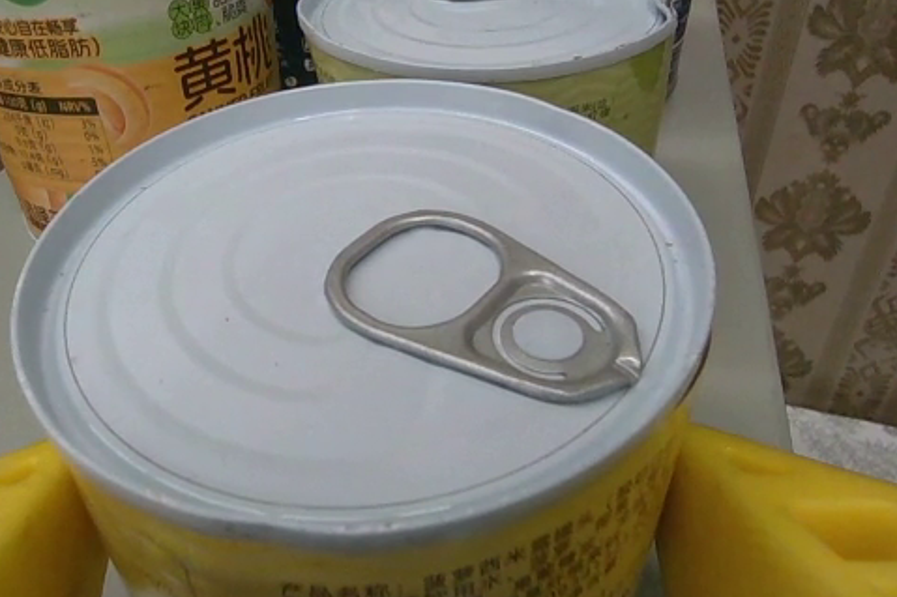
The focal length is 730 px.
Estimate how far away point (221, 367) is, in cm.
6.8
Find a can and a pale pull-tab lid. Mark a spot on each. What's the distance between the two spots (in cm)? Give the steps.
Can: pixel (358, 345), depth: about 6.9 cm
Pale pull-tab lid: pixel (480, 343), depth: about 6.8 cm
Offset across the image: about 1.1 cm
Depth offset = 6.9 - 6.8 = 0.1 cm
Total distance = sqrt(offset across the image^2 + depth offset^2) = sqrt(1.1^2 + 0.1^2) = 1.1 cm
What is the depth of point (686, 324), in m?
0.07
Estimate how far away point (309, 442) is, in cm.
6.0
